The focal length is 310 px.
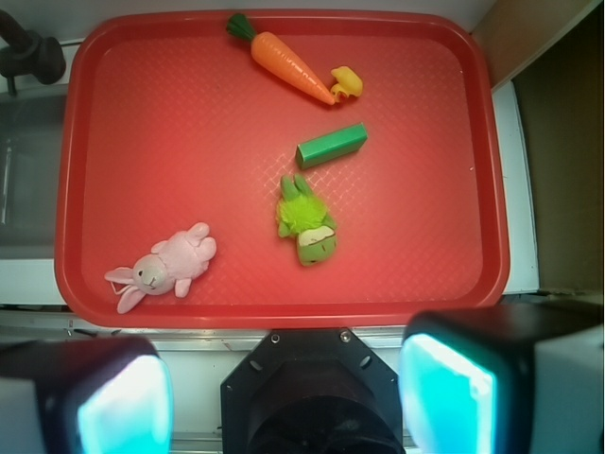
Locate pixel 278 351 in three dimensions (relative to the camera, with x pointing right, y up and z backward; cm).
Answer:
(-0.8, -10.3, -26.8)

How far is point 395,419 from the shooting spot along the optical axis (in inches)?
10.12

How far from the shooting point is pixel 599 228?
22.8 centimetres

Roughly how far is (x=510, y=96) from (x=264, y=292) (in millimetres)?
321

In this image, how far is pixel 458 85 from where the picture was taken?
0.306m

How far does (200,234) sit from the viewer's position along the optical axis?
0.265 metres

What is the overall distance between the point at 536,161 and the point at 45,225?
1.621ft

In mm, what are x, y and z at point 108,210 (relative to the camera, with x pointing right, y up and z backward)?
(-173, 20, -294)

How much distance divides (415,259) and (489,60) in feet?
0.698

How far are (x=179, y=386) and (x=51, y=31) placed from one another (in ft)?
1.284

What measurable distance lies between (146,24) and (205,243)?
0.779ft

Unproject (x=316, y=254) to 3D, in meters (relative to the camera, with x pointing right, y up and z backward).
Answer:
(0.024, -0.020, -0.264)

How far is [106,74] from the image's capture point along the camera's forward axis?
307 millimetres

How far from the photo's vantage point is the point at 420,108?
0.303 meters

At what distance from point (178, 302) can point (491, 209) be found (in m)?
0.304

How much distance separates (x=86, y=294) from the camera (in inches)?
11.04

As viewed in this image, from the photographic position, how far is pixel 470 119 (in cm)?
30.2

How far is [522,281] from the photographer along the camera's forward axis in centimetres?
29.1
